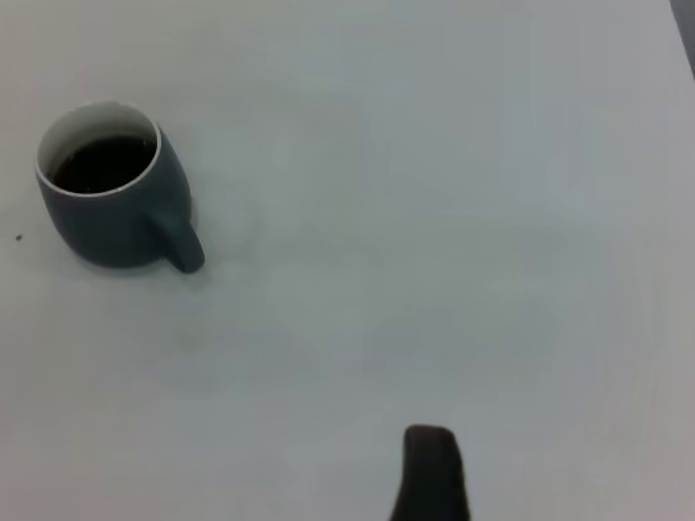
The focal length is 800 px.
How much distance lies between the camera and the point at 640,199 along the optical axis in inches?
24.20

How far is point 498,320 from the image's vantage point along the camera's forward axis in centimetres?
55.4

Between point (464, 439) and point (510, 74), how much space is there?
32.3 cm

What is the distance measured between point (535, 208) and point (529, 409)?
0.161 metres

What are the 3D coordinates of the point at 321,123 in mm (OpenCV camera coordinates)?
(-21, -110, 642)

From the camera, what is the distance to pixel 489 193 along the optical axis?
2.007 feet

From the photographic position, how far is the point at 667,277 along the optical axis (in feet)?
1.899

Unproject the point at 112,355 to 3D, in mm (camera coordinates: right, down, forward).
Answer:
(-155, 63, 529)

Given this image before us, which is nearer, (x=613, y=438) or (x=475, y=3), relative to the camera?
(x=613, y=438)

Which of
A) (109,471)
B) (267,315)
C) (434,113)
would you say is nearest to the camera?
(109,471)

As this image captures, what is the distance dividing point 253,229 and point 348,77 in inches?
6.66

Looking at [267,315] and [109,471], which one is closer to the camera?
[109,471]

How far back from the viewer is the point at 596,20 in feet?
2.351

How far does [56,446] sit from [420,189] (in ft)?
1.023

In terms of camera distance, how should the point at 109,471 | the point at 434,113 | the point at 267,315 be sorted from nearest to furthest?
the point at 109,471 < the point at 267,315 < the point at 434,113

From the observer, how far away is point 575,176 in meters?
0.624

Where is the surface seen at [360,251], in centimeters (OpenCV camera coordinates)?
(0.9, -0.6, 57.9)

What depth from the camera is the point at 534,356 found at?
1.776 ft

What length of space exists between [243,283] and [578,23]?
0.385 metres

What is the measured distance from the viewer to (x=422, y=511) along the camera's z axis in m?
0.098

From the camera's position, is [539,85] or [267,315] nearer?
[267,315]

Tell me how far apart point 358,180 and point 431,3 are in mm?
209

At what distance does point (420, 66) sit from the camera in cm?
67.9
